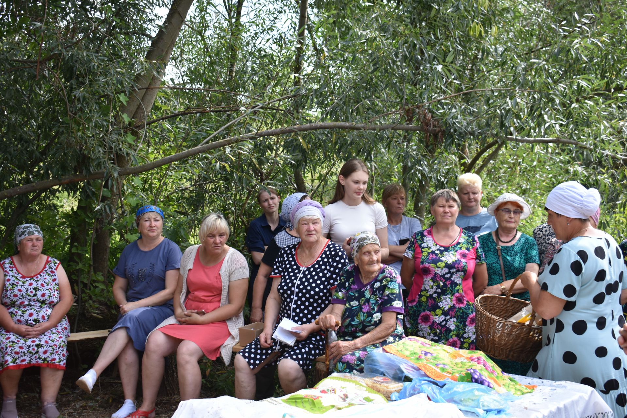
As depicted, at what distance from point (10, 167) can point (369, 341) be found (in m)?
3.35

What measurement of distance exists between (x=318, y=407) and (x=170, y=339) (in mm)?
1773

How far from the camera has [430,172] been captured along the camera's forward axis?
481 centimetres

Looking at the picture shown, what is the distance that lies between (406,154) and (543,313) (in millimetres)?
2116

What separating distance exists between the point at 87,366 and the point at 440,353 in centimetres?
329

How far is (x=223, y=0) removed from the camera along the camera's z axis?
6605 mm

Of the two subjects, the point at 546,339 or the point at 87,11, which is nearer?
the point at 546,339

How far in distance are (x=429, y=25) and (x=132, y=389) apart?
158 inches

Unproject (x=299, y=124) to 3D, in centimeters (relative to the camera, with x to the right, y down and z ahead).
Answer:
(-12, -74, 480)

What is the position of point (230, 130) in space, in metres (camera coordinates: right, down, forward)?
(-0.81, -0.76, 5.31)

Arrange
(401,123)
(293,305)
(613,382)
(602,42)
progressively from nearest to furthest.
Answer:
1. (613,382)
2. (293,305)
3. (401,123)
4. (602,42)

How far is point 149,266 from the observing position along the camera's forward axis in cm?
437

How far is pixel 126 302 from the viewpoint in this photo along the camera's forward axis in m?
4.38

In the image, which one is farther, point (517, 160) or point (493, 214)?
point (517, 160)

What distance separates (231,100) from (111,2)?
1.56 m

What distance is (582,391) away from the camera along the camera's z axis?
9.00 ft

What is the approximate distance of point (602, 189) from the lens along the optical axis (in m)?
4.99

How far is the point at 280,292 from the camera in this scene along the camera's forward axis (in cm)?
386

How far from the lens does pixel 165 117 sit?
206 inches

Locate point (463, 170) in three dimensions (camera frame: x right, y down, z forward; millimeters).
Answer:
(1934, -490, 7070)

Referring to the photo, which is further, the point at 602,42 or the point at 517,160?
the point at 517,160

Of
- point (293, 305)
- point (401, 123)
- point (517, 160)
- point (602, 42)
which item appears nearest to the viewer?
point (293, 305)

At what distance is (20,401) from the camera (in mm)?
4438
